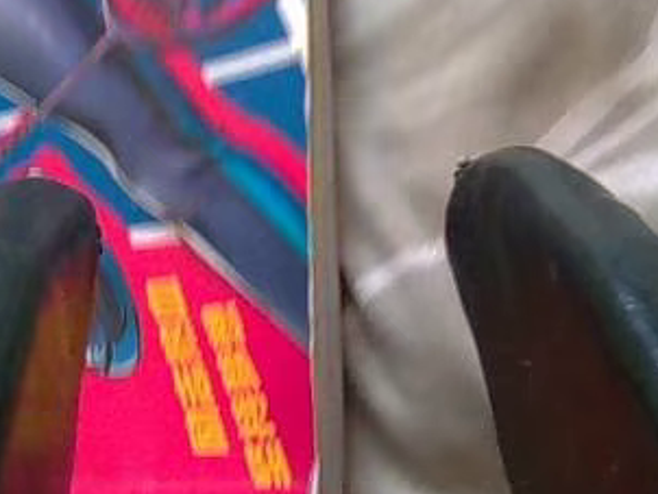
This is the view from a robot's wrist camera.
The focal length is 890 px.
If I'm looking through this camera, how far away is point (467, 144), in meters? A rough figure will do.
0.13
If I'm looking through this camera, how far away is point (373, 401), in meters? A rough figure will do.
0.13
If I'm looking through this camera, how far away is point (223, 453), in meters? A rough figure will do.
0.13
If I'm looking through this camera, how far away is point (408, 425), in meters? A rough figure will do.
0.13
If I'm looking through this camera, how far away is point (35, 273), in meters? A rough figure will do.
0.07
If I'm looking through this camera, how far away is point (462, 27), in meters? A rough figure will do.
0.14
